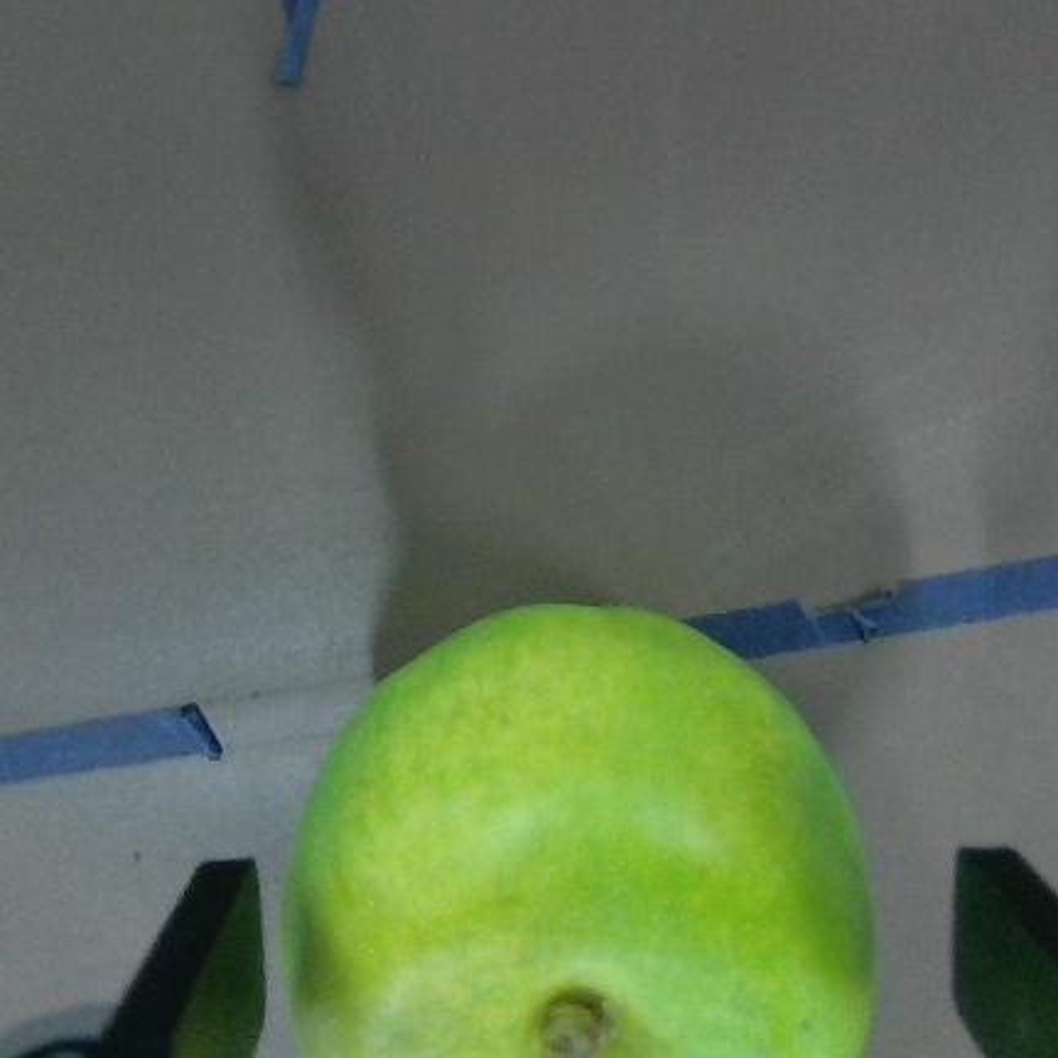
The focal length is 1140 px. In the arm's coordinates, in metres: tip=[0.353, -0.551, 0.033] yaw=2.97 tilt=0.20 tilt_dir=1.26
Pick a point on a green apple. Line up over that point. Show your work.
Green apple: at (578, 843)
Where the gripper would land: (599, 879)
Gap right in the image: about -0.003 m
Gap up in the image: about 0.023 m
Image right, in the arm's axes = (cos(yaw), sin(yaw)) = (cos(2.97), sin(2.97)) = (-0.985, 0.171)
Image up, in the arm's axes = (-sin(yaw), cos(yaw)) = (-0.171, -0.985)
Move = gap right * image right + gap up * image up = -0.003 * (-0.985, 0.171) + 0.023 * (-0.171, -0.985) = (-0.001, -0.023) m
New position = tip + move = (0.353, -0.551) + (-0.001, -0.023) = (0.352, -0.574) m
Distance to move = sqrt((-0.001)^2 + (-0.023)^2) = 0.023 m
Lined up before the move (within 0.02 m)? 0.023 >= 0.02, so no
